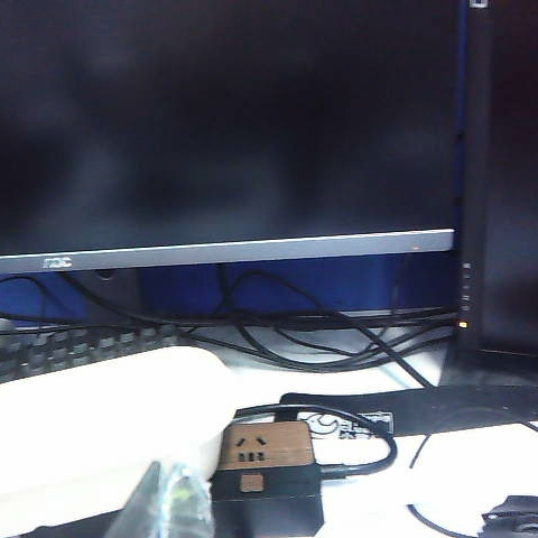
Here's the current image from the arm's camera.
(1) Where along the depth axis is the paper lunch box located at (63, 450), counting from the camera in centimeters?
Solution: 36.4 cm.
(2) Distance from the jaw tips to the wooden power strip located at (266, 452) along the approach axis in centimeters?
Solution: Looks like 16.4 cm.
(3) Which direction and how far sideways to align the fingertips with the wooden power strip located at (266, 452) in centimeters?
Solution: 4.0 cm right or so.
(4) To grab the paper lunch box located at (63, 450), do I steer left or right?
Solution: Left for the paper lunch box located at (63, 450).
